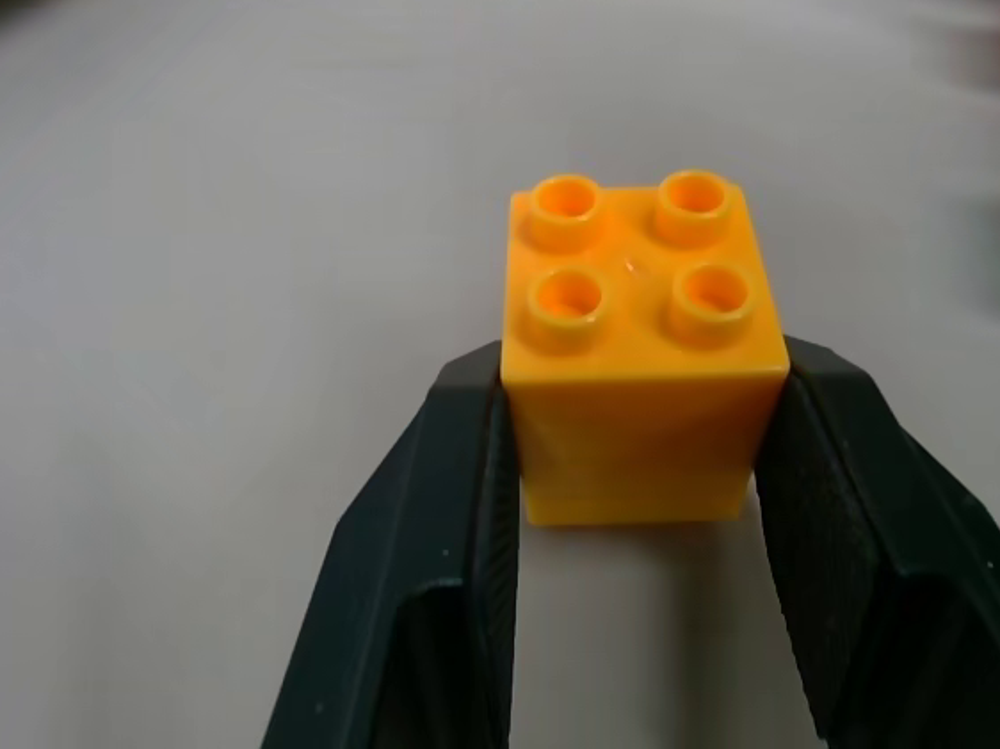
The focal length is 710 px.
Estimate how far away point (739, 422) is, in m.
0.084
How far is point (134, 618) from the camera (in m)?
0.095
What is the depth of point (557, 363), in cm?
7.9
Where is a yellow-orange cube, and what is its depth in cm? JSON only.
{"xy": [645, 358], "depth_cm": 7.8}
